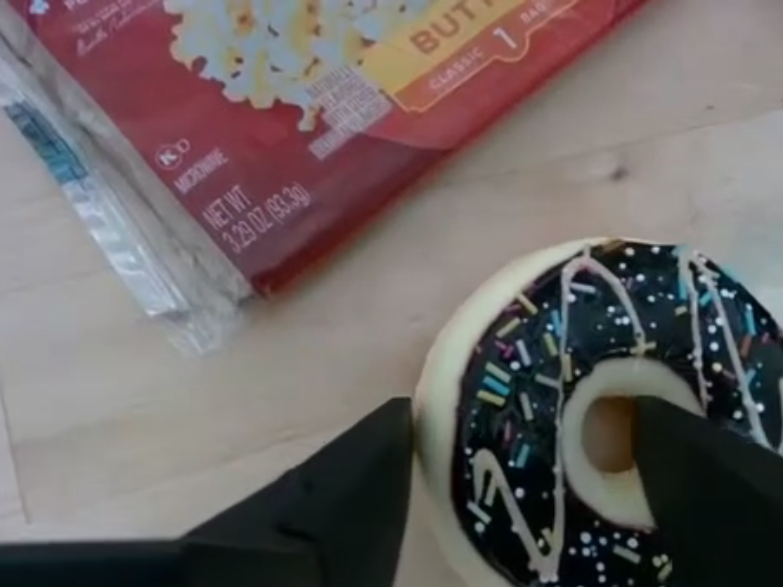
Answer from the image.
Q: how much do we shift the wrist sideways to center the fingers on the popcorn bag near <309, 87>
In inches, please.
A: About 1.8 inches to the left.
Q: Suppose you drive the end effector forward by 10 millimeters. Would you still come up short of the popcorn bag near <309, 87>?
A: Yep
